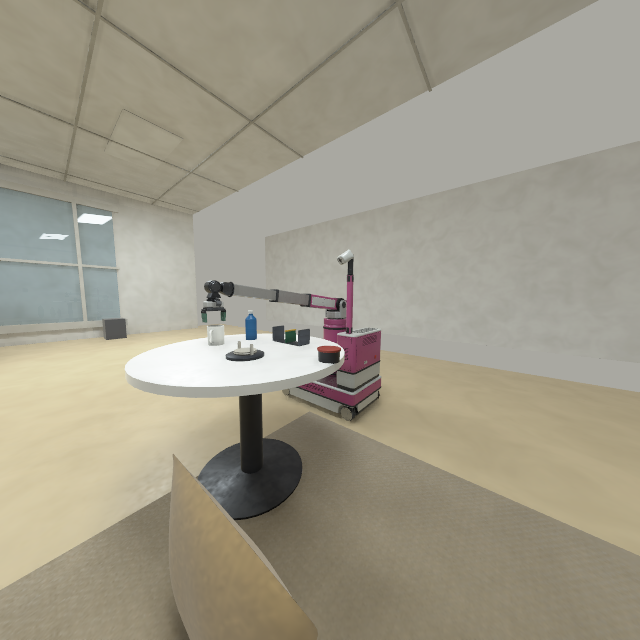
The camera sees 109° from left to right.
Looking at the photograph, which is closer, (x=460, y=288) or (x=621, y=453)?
(x=621, y=453)

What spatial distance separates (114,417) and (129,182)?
17.255ft

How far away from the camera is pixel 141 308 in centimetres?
584.6

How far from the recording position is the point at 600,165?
362.1 cm

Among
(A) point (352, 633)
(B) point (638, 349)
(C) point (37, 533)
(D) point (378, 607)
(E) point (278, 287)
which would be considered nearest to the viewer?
(A) point (352, 633)

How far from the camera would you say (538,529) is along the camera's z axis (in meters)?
0.958

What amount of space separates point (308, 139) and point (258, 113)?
788mm

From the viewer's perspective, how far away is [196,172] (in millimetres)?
4348

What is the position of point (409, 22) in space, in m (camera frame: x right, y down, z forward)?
(0.772, -2.567, 1.948)

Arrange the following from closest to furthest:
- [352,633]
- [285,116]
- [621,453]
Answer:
[352,633] → [621,453] → [285,116]

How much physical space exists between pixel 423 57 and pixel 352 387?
3.249 m

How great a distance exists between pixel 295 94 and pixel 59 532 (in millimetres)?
4009

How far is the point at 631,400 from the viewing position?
2.220m

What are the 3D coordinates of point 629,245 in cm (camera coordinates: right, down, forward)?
(480.1, -115.6, 350.1)

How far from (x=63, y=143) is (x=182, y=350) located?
5048mm

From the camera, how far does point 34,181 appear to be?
440.5 centimetres

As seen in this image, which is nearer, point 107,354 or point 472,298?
point 107,354

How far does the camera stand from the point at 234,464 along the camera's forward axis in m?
1.287

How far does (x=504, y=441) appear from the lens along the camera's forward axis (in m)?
1.568

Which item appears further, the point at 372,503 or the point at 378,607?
the point at 372,503

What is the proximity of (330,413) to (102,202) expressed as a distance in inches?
273.04

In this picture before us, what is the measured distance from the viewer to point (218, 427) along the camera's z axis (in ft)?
5.598

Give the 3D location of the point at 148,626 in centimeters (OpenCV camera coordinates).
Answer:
(-50.8, 90.7, 66.8)
